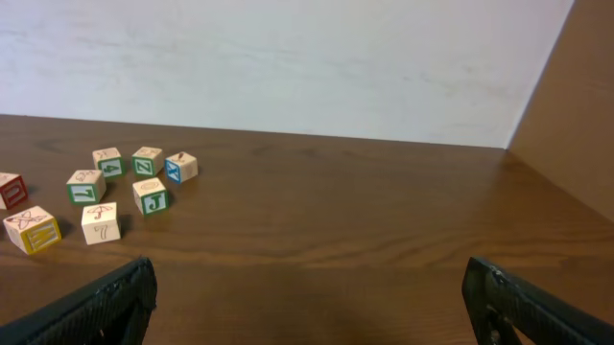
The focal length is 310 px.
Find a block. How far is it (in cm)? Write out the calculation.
Position in the image: (152, 195)
Edges: (146, 179), (155, 212)
Size in pixels = sqrt((155 - 146)**2 + (212 - 179)**2) = 34 px
Physical size ~ 4.0 cm
Distance = focal length * physical size / size in pixels = 310 * 4.0 / 34 = 36.5 cm
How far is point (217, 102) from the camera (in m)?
0.57
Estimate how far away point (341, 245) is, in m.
0.36
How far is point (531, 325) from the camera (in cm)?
6.7
